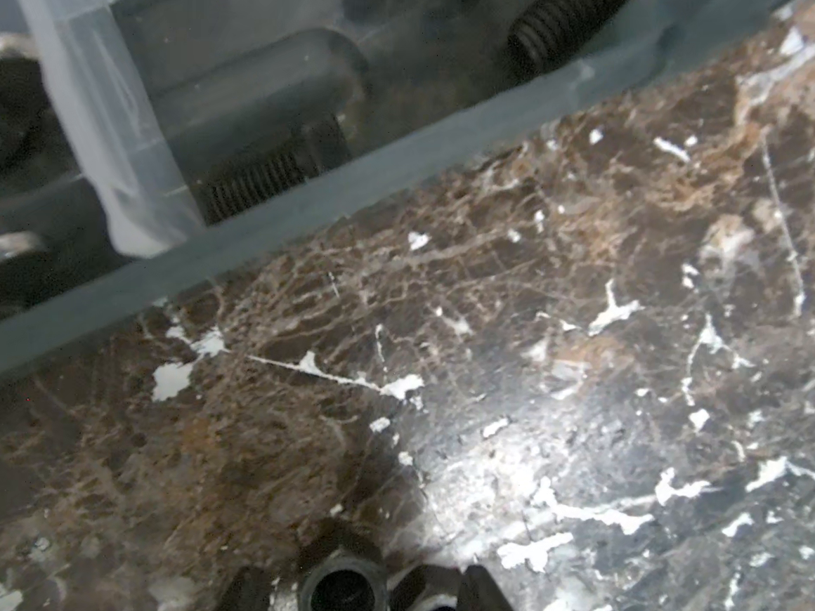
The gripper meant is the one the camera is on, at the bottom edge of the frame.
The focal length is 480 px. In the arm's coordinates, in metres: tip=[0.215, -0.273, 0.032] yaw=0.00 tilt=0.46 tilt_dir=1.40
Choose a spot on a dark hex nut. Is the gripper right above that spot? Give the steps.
Dark hex nut: pixel (341, 583)
Spot straight below the gripper: (352, 564)
Error right in the image ≈ -0.002 m
Error up in the image ≈ -0.007 m
Image right, in the arm's axes = (cos(yaw), sin(yaw)) = (cos(0.00), sin(0.00)) = (1.000, 0.000)
Image up, in the arm's axes = (-sin(yaw), cos(yaw)) = (0.000, 1.000)
Move = error right × image right + error up × image up = -0.002 × (1.000, 0.000) + (-0.007) × (0.000, 1.000) = (-0.002, -0.007) m
Goal = tip + move = (0.215, -0.273) + (-0.002, -0.007) = (0.213, -0.280) m
Distance to move = √((-0.002)² + (-0.007)²) = 0.007 m
Lined up (within 0.02 m)? 0.007 < 0.02, so yes
